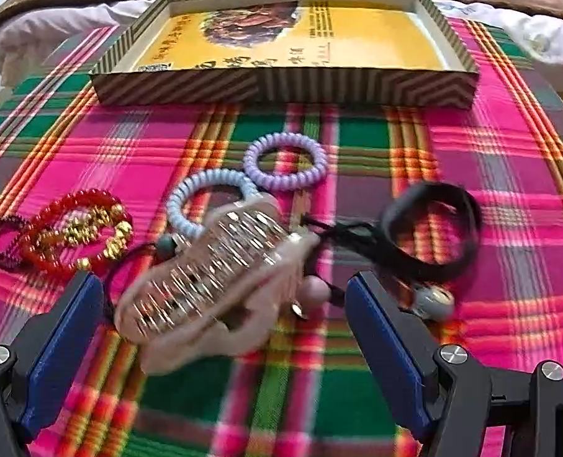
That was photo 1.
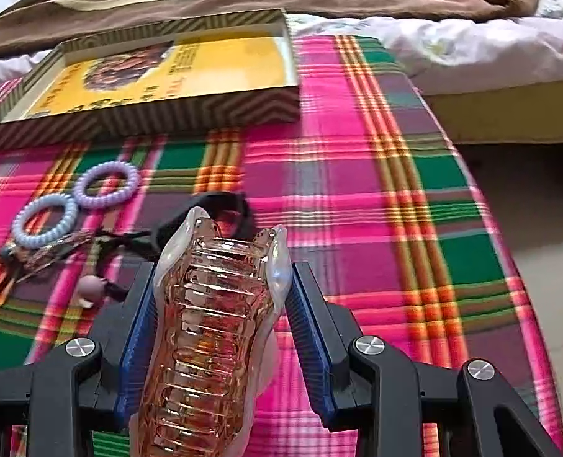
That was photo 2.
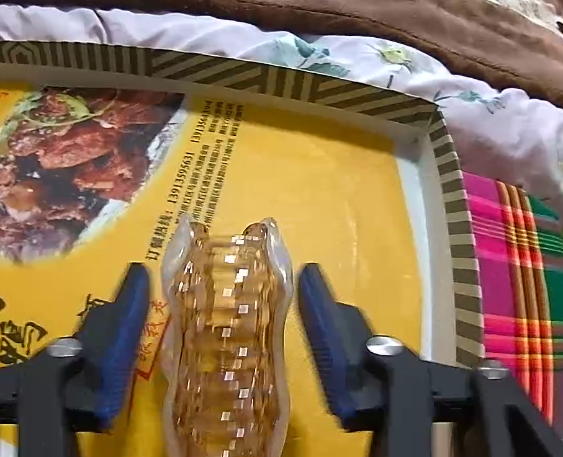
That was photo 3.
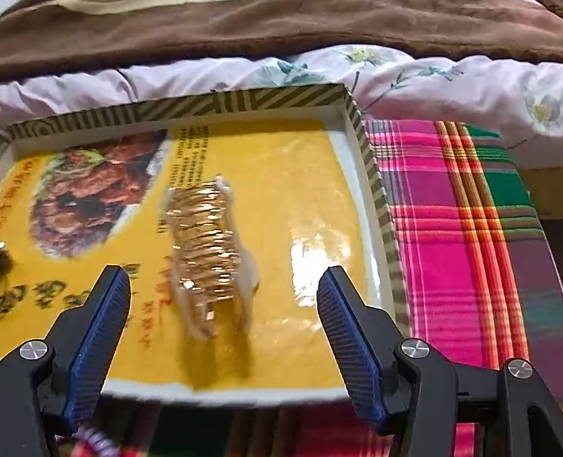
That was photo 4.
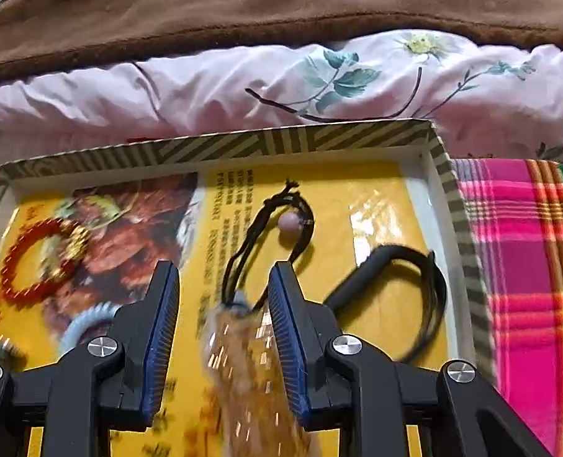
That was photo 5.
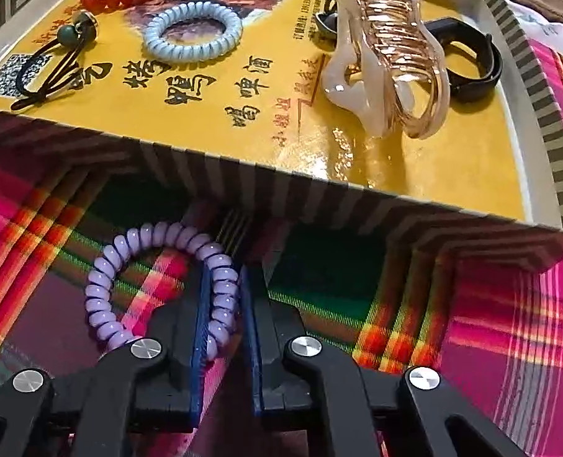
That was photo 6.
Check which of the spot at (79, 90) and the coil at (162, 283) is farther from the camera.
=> the spot at (79, 90)
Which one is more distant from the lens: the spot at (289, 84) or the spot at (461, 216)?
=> the spot at (289, 84)
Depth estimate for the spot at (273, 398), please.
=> 7.4 centimeters
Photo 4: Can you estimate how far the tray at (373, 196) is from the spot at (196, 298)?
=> 12.1 centimeters
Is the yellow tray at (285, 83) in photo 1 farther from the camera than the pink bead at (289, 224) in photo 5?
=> yep
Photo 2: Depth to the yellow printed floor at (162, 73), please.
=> 38.6 centimeters
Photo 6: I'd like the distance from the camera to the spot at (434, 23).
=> 18.9 centimeters
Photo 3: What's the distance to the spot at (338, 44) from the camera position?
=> 38.4 centimeters
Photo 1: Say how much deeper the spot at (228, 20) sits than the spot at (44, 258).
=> 20.2 centimeters
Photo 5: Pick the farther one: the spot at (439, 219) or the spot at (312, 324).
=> the spot at (439, 219)
